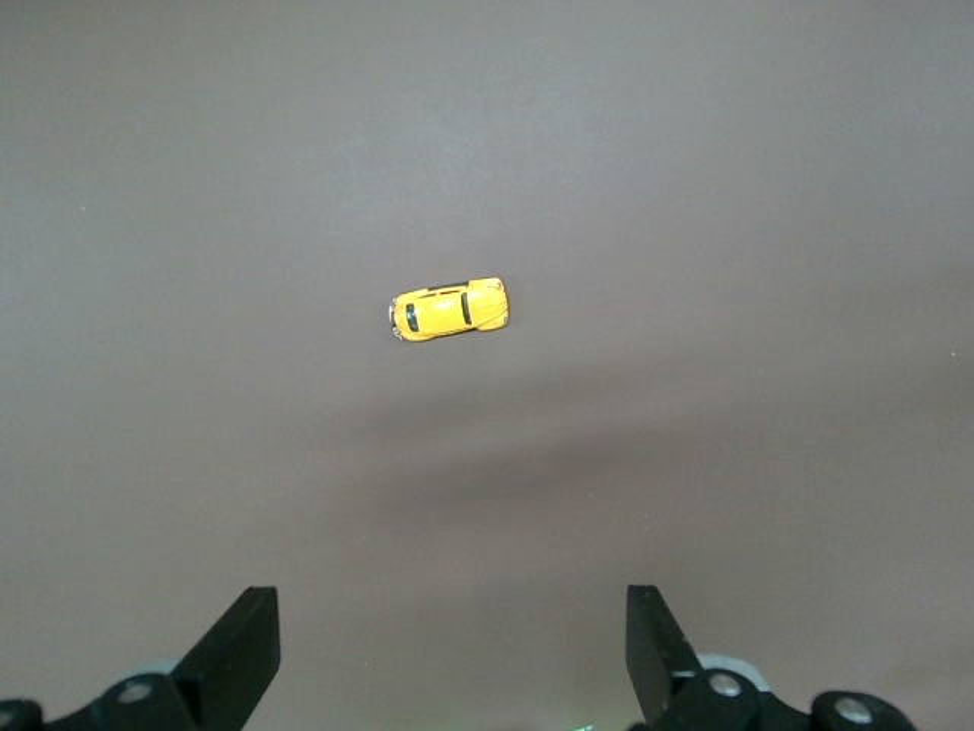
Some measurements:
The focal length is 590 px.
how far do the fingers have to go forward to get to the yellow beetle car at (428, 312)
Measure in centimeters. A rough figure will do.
approx. 37 cm

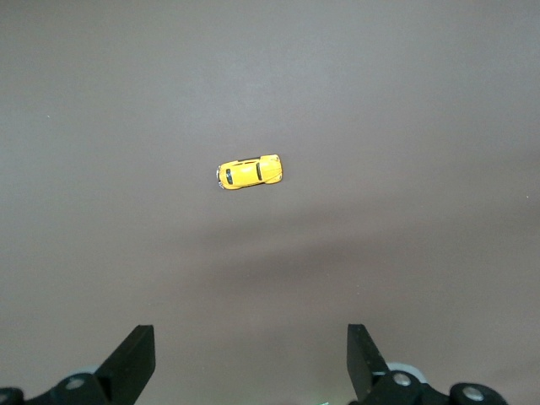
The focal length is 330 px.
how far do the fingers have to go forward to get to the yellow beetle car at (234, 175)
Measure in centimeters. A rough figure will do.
approx. 38 cm

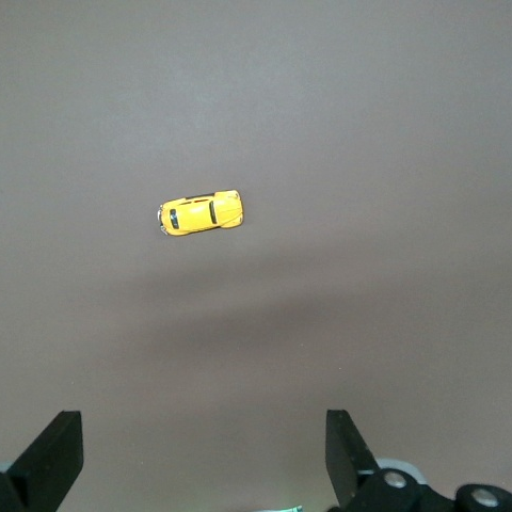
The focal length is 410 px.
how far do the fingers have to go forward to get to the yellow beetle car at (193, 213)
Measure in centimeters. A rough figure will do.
approx. 36 cm

